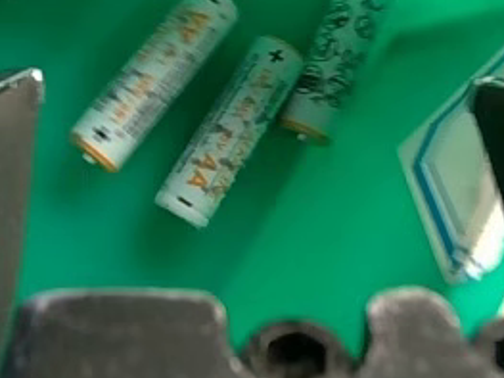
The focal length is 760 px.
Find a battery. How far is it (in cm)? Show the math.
Position in the image: (135, 98)
Edges: (132, 57), (176, 93)
Size in the image = √((176 − 132)² + (93 − 57)²) = 57 px
Actual size ≈ 1.6 cm
Distance = focal length × actual size ÷ size in the image = 760 × 1.6 ÷ 57 = 21.3 cm
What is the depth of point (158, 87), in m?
0.215
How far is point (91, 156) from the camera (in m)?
0.210
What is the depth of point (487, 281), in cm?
15.8
